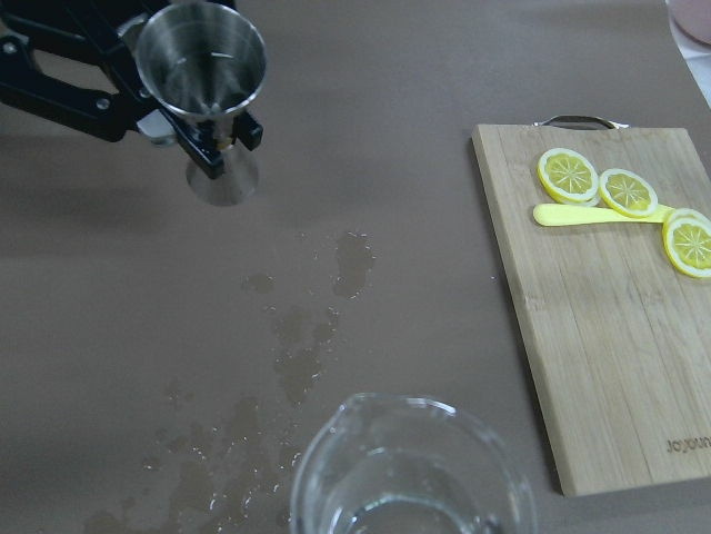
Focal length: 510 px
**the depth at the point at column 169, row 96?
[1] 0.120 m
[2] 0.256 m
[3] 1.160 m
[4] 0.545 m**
2

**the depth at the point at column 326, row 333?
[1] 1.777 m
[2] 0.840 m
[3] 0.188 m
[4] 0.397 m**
4

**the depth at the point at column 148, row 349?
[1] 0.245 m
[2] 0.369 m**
2

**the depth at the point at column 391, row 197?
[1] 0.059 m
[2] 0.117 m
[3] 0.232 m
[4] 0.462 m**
4

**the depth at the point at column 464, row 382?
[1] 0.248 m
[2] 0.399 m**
2

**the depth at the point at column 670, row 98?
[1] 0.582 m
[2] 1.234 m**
1

